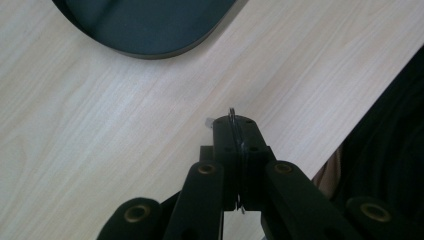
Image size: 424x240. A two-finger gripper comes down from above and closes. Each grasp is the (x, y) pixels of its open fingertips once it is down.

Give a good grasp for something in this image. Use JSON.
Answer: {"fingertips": [[168, 40], [176, 68]]}

